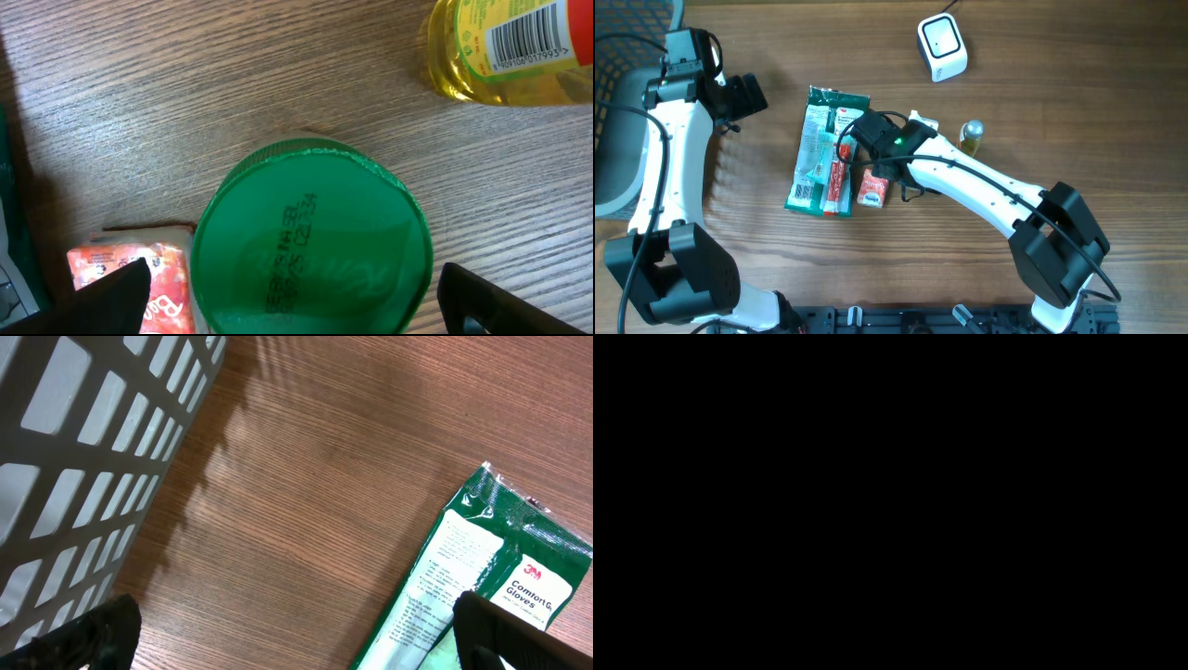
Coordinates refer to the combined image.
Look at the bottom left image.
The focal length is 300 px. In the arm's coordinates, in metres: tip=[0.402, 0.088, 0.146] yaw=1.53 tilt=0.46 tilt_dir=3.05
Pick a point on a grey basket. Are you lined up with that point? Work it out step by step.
Grey basket: pixel (84, 457)
Going straight down, the gripper lands at: (291, 544)
Offset right in the picture ≈ -0.077 m
Offset up in the picture ≈ 0.050 m
Picture right, in the arm's axes = (cos(yaw), sin(yaw)) = (cos(1.53), sin(1.53)) = (0.041, 0.999)
Picture up, in the arm's axes = (-sin(yaw), cos(yaw)) = (-0.999, 0.041)
Move = offset right × picture right + offset up × picture up = -0.077 × (0.041, 0.999) + 0.050 × (-0.999, 0.041) = (-0.053, -0.075) m
Goal = tip + move = (0.402, 0.088) + (-0.053, -0.075) = (0.349, 0.013) m
Distance to move = √((-0.053)² + (-0.075)²) = 0.092 m
Lined up (within 0.02 m)? 0.092 ≥ 0.02, so no
